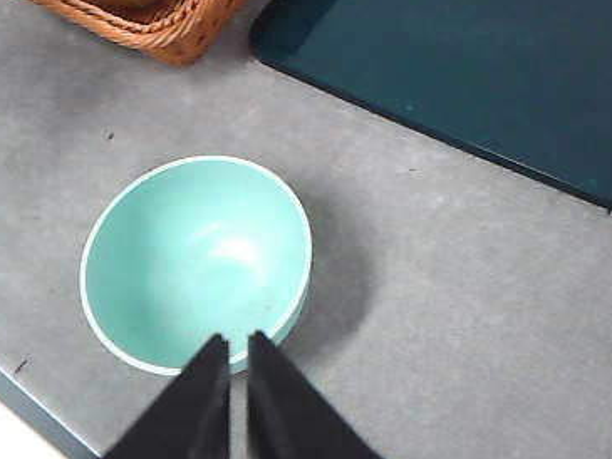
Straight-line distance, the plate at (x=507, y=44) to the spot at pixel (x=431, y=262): 15 cm.
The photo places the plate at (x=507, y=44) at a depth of 47 cm.
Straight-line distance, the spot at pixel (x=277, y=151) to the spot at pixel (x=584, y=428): 22 cm.
